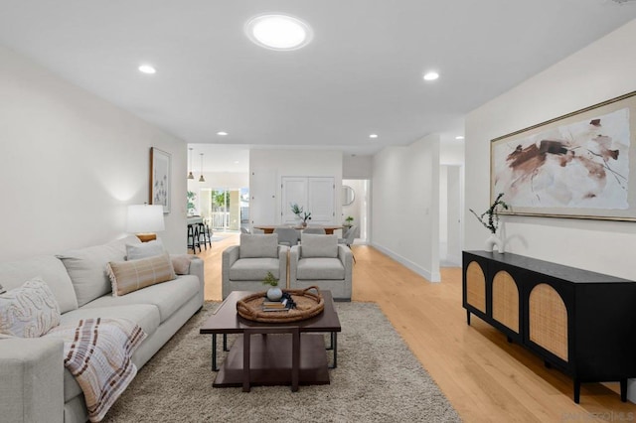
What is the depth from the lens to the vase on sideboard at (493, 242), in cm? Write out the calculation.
Opposite edges: (493, 233), (493, 252)
True span across the view ≈ 19.0 cm
Span in pixels = 252 - 233 = 19 px
Focal length ≈ 330 px
Distance = focal length * true span / span in pixels = 330 * 19.0 / 19 = 330.0 cm
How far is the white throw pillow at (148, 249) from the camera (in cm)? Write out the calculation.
Opposite edges: (126, 253), (164, 247)
True span across the view ≈ 38.6 cm
Span in pixels = sqrt((164 - 126)^2 + (253 - 247)^2) = 38 px
Distance = focal length * true span / span in pixels = 330 * 38.6 / 38 = 335.2 cm
